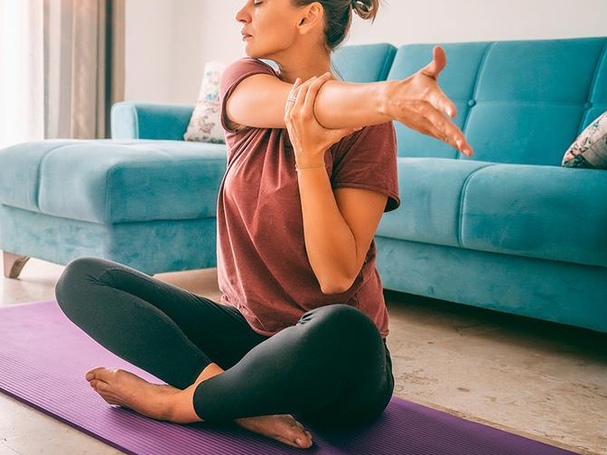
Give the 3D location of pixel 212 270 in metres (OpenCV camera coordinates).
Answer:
(-0.36, 0.17, 3.31)

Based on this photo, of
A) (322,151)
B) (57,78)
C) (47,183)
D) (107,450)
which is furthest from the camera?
(57,78)

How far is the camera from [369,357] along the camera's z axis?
1.31 m

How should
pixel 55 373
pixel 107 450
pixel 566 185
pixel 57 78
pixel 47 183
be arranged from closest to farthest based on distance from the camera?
pixel 107 450
pixel 55 373
pixel 566 185
pixel 47 183
pixel 57 78

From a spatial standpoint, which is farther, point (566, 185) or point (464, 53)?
point (464, 53)

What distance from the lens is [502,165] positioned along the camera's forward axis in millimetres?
2372

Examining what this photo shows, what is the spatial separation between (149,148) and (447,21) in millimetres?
1446

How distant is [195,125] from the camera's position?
11.4 feet

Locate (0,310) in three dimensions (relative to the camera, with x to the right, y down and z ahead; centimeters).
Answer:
(-85, 23, 233)

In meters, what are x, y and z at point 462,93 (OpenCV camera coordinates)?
(0.57, -0.49, 3.05)

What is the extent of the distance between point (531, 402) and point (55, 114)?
122 inches

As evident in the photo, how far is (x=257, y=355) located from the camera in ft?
4.27

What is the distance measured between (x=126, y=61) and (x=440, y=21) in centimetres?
191

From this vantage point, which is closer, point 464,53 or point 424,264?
point 424,264

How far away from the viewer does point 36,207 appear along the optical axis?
9.06 ft

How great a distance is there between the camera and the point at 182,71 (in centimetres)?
479

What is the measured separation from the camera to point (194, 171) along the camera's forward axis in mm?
2734

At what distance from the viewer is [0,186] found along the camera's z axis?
292 centimetres

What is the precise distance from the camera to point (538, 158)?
9.03 feet

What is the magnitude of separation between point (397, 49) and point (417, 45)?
0.19m

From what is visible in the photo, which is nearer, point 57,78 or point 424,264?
point 424,264

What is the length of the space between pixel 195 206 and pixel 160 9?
2.39 m

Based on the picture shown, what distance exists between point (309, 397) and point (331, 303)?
170mm
